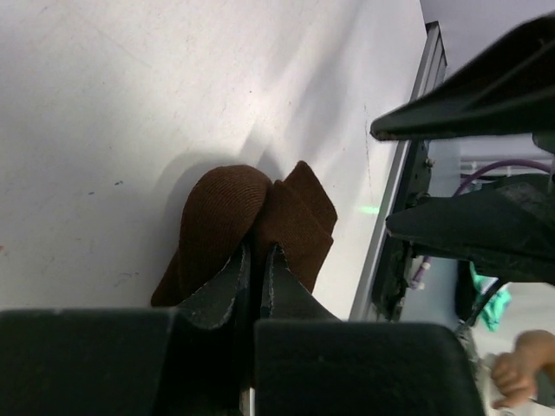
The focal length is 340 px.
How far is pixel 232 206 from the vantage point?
13.3cm

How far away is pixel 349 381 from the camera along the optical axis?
30 mm

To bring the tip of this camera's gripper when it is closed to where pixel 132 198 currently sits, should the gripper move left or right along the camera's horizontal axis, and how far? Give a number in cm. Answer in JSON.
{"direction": "left", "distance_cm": 4.7}

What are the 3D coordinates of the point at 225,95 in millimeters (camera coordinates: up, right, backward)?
(53, -24, -157)

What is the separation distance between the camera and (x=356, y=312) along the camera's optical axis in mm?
290

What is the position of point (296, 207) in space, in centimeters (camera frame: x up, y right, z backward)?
(0.1, 0.9, -15.0)

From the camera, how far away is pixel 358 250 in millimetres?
287

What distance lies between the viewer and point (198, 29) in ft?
0.468

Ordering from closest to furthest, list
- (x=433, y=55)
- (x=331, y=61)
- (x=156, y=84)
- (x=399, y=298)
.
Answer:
(x=156, y=84)
(x=331, y=61)
(x=399, y=298)
(x=433, y=55)

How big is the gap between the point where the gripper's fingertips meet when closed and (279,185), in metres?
0.029

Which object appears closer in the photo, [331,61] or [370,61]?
[331,61]

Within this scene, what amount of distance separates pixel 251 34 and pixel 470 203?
0.461 ft

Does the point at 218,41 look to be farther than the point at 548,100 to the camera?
Yes

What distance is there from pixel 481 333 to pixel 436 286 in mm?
323

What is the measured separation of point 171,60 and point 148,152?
0.039 metres

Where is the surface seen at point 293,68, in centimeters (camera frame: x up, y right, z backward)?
(8.3, 1.0, -20.0)

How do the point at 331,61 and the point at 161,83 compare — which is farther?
the point at 331,61

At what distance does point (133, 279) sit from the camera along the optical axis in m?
0.125

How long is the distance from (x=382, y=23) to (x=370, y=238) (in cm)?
19.7

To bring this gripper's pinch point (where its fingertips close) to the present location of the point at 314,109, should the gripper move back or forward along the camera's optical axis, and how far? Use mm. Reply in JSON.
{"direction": "forward", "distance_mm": 71}

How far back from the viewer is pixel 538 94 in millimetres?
114

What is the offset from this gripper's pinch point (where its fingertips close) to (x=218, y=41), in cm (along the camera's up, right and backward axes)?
(9.4, -2.0, -0.2)

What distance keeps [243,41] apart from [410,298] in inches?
14.38

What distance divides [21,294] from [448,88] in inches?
6.84

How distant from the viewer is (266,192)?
14.8cm

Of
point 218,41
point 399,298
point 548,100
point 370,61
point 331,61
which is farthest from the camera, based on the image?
point 399,298

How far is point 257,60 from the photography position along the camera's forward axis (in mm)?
173
